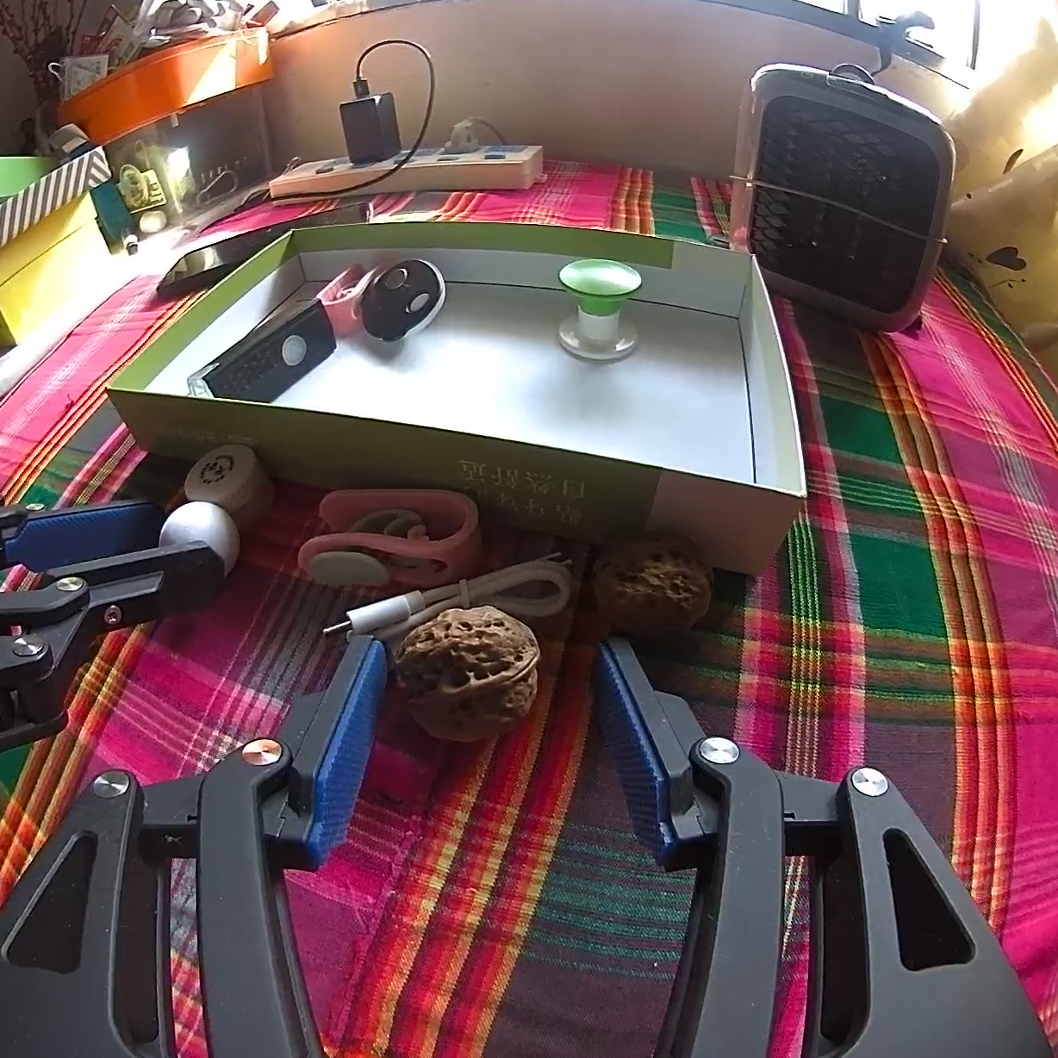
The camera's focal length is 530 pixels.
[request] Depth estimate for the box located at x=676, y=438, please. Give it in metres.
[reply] The camera is 0.171 metres from the box located at x=676, y=438.
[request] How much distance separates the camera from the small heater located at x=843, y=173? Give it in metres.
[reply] I'd estimate 0.166 metres.
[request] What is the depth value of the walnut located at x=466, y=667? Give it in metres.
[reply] About 0.102 metres.
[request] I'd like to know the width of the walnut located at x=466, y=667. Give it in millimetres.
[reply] It's about 29 millimetres across.
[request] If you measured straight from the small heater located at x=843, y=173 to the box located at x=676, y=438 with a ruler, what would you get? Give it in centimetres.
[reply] Just about 16.9 centimetres.
